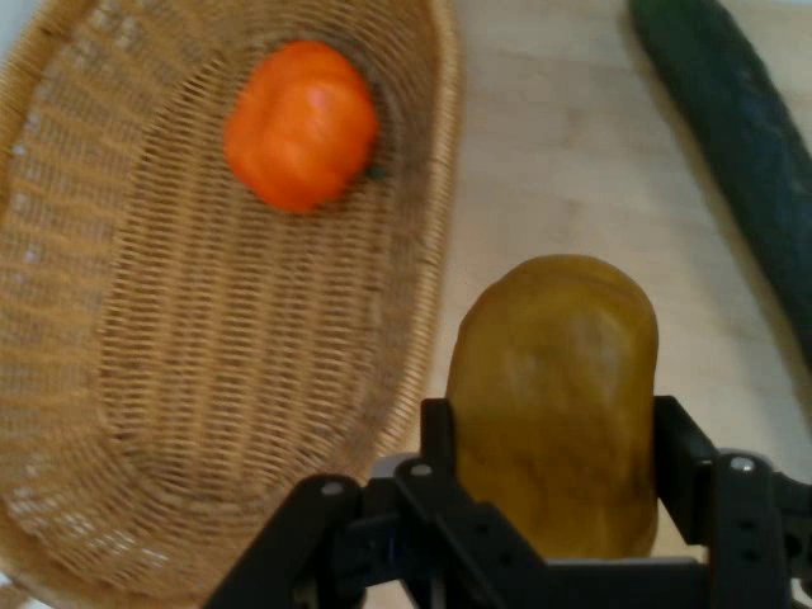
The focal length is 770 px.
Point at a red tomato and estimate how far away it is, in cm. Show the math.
Pixel: (301, 123)
Endpoints: (250, 186), (353, 68)
Size in the image = √((353 - 250)² + (186 - 68)²) = 157 px
Physical size ≈ 7.6 cm
Distance = focal length · physical size / size in the image = 770 · 7.6 / 157 = 37.3 cm
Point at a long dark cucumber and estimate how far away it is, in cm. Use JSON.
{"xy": [742, 140], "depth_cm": 33.5}
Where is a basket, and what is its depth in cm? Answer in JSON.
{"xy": [192, 419], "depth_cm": 41.1}
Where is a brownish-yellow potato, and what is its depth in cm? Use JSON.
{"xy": [560, 379], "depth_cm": 16.5}
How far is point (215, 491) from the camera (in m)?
0.398
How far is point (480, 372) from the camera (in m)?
0.173
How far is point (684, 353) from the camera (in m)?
0.345
